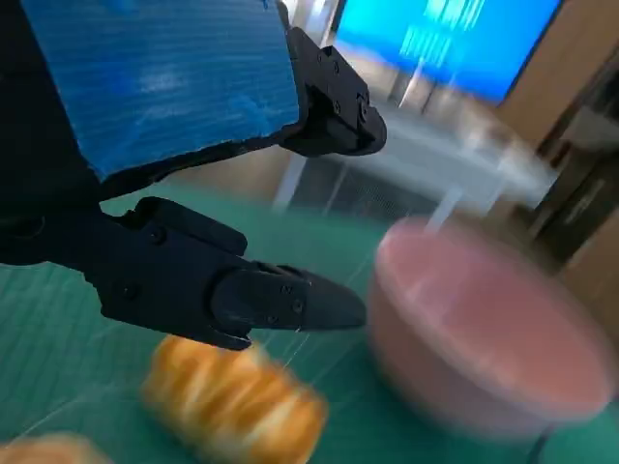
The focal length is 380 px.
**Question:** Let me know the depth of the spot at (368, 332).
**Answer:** roughly 37.0 centimeters

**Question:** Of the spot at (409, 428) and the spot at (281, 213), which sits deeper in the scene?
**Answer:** the spot at (281, 213)

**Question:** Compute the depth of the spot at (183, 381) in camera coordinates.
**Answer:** roughly 20.5 centimeters

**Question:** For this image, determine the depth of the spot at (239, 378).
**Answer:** roughly 20.8 centimeters

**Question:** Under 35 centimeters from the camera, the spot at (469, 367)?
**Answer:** yes

